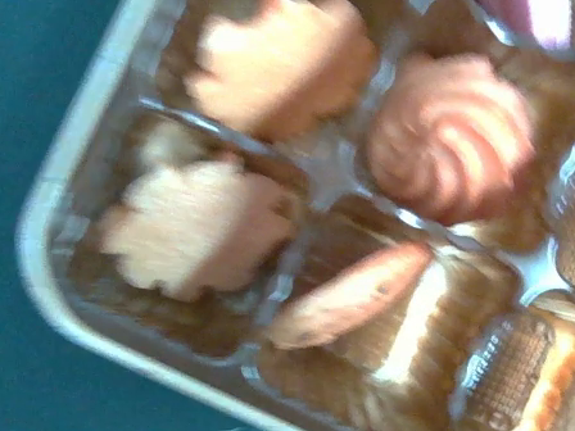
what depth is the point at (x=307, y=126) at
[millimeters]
139 millimeters.
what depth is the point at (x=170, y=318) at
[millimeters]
121 millimeters.
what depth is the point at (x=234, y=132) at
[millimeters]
130 millimeters.
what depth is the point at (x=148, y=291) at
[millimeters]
131 millimeters.
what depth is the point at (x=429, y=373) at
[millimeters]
144 millimeters.
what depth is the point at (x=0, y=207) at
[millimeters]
161 millimeters.
